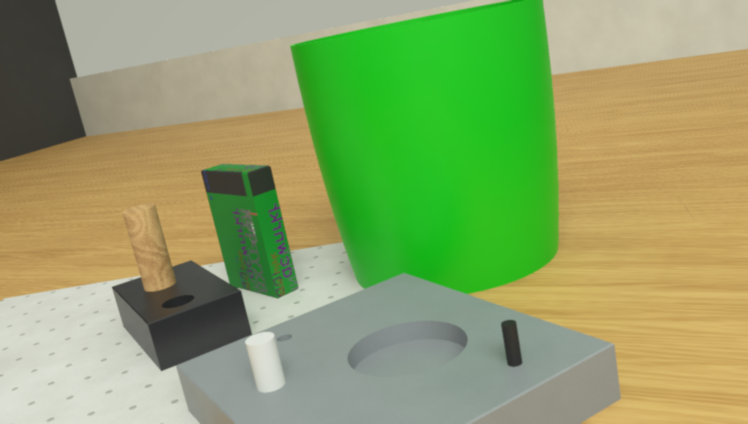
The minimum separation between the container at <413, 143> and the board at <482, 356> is 0.5 inches.
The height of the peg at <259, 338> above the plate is 0.7 inches.
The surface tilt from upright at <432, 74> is 1°.
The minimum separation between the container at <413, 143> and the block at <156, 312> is 2.3 inches.
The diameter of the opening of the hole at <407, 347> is 1.7 inches.
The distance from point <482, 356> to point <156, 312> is 6.4 inches.
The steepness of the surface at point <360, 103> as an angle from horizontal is 89°.
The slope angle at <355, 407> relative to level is 0°.
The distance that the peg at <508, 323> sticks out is 0.5 inches.
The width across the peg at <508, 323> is 0.2 inches.
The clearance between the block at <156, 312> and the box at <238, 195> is 0.7 inches.
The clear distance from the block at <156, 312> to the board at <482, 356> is 1.8 inches.
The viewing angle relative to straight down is 75°.
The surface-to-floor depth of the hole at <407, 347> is 0.3 inches.
